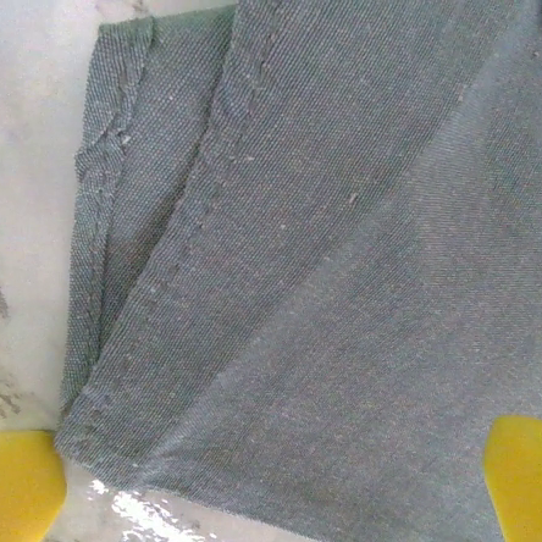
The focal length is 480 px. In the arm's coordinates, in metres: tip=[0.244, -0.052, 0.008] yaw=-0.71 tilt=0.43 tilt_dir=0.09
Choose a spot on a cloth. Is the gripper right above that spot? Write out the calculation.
Cloth: at (366, 244)
Going straight down, the gripper lands at: (259, 433)
Offset right in the picture ≈ 0.023 m
Offset up in the picture ≈ 0.038 m
Picture right, in the arm's axes = (cos(yaw), sin(yaw)) = (cos(-0.71), sin(-0.71)) = (0.758, -0.652)
Picture up, in the arm's axes = (-sin(yaw), cos(yaw)) = (0.652, 0.758)
Move = offset right × picture right + offset up × picture up = 0.023 × (0.758, -0.652) + 0.038 × (0.652, 0.758) = (0.042, 0.014) m
New position = tip + move = (0.244, -0.052) + (0.042, 0.014) = (0.286, -0.038) m
Length of the move = √(0.042² + 0.014²) = 0.044 m
Lined up (within 0.02 m)? 0.044 ≥ 0.02, so no
